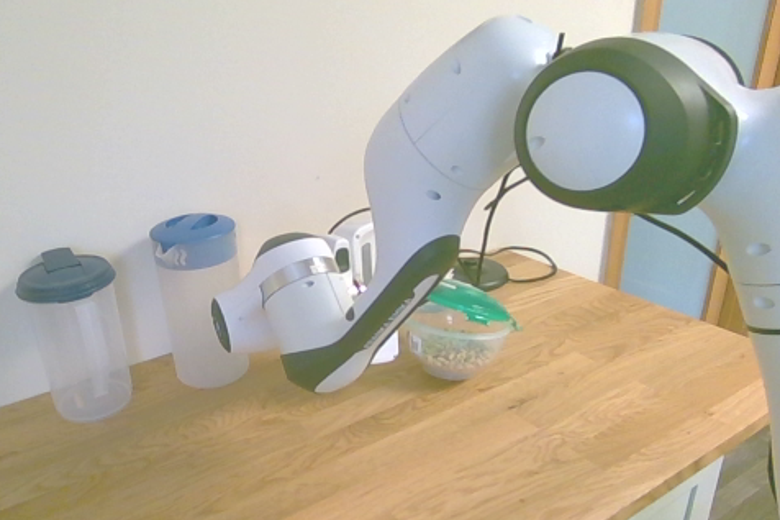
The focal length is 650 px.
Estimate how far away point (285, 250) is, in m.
0.710
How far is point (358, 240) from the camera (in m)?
0.831
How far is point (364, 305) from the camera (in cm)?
61.6
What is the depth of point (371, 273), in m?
0.862
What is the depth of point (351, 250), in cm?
82.8
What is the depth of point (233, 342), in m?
0.759
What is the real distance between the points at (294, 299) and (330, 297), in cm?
3.8
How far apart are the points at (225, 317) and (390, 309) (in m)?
0.231
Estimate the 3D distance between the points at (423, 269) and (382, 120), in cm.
13.1
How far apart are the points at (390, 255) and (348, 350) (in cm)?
12.4
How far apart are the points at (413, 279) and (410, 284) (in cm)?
0.7
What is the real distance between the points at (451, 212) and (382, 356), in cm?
39.0
